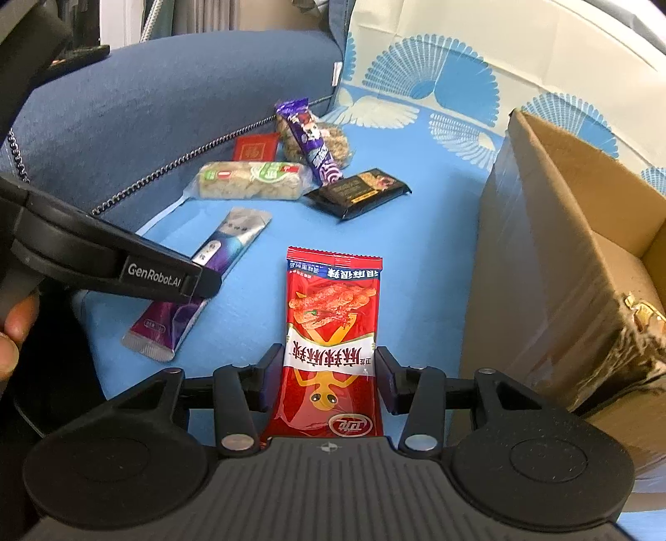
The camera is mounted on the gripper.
(1) Tell me if pixel [523, 105] is beyond 0.83 metres from the camera. Format: JSON
Solution: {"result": false}
(2) Report the point-to-point distance between pixel [487, 198] and pixel [284, 255]. In meters, please. Format: JSON
Solution: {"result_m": 0.223}
(3) From where the camera sits, does pixel [239, 182] lie nearer than pixel [284, 255]? Format: JSON
Solution: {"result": false}
(4) Tell me how far it is between pixel [523, 105] and pixel [137, 142]. In meters, please. Format: JSON
Solution: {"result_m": 0.617}
(5) What's the depth to pixel [137, 142] in meters? Format: JSON
Solution: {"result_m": 0.217}
(6) Is it the case that pixel [377, 179] is closer to the camera than pixel [485, 88]? Format: JSON
Solution: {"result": true}
(7) Range to pixel [487, 198] in meters? Format: JSON
Solution: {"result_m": 0.298}
